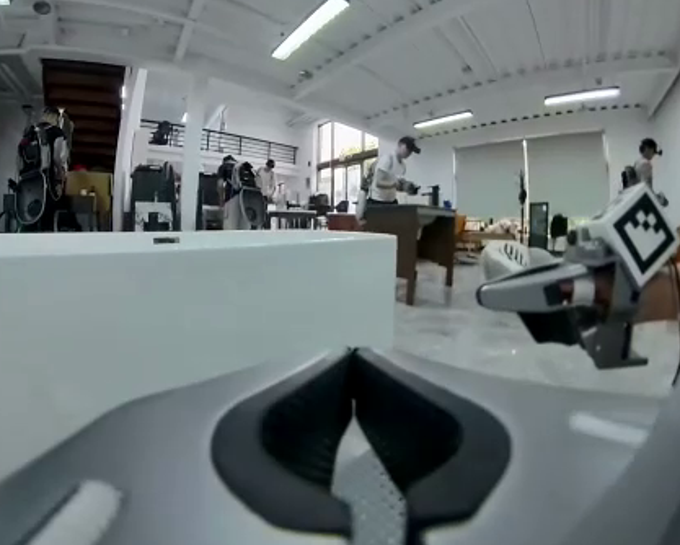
Between pixel (170, 377) and pixel (485, 292), the lens is nearest to pixel (485, 292).
The Euclidean distance from pixel (170, 377) to pixel (485, 292) measures 55.7 cm.
The camera depth at pixel (512, 366) is 94.6 cm.
For pixel (348, 30) versus pixel (317, 327), the deeper object is pixel (348, 30).
The camera depth at pixel (289, 325) is 61.3 cm.
The depth of pixel (183, 237) is 96.7 cm.
